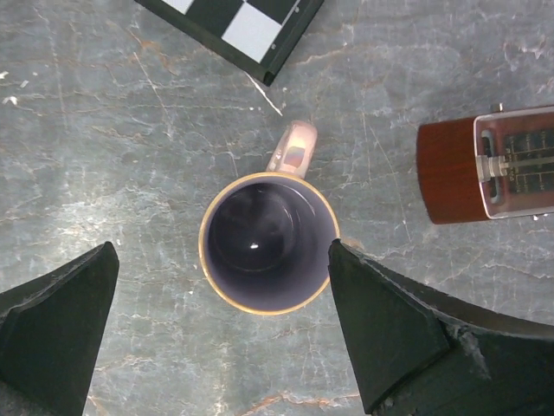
1. If the brown metronome were pushed a little toward the left edge of the frame, would it get farther from the centre?
No
2. When the brown metronome is spotted before the black cup during a straight side-to-side glance across the photo, toward which side, right or left, is the glance moving?
Left
3. If the robot collected items in top-down order as shown in the photo, which of the brown metronome or the black cup would be collected later?
The black cup
